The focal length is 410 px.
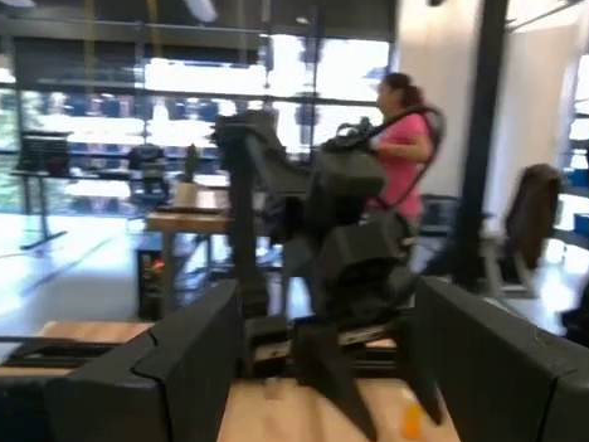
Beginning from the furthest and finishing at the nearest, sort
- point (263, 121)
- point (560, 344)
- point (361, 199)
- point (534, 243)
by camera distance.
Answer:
1. point (534, 243)
2. point (263, 121)
3. point (361, 199)
4. point (560, 344)

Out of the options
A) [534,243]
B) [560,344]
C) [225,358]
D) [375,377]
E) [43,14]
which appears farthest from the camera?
[43,14]

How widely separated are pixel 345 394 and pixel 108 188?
4.472m

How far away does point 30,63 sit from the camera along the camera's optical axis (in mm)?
4113

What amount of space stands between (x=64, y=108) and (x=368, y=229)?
4.733 m

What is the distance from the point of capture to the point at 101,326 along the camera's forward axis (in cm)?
80.3

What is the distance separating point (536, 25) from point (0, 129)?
5.635 m

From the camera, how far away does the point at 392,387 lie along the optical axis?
2.184ft

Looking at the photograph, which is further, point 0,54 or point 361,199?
point 0,54

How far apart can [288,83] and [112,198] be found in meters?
2.200

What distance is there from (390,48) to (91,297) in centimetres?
395.8

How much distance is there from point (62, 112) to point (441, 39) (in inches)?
164.97

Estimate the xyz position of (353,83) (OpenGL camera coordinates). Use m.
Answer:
(0.666, 1.568, -4.678)

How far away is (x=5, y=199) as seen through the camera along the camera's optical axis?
4224mm

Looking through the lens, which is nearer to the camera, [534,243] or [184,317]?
[184,317]

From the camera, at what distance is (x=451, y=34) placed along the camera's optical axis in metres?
4.599

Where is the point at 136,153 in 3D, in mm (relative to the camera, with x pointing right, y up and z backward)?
(-1638, 703, -4198)

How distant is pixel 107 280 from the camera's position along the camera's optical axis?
10.370 feet

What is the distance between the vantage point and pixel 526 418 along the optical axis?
0.063 metres

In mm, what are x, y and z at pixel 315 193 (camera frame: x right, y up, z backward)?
(18, 24, -360)

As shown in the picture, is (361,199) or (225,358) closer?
(225,358)

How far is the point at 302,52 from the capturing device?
4134 millimetres

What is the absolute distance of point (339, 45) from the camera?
15.041ft
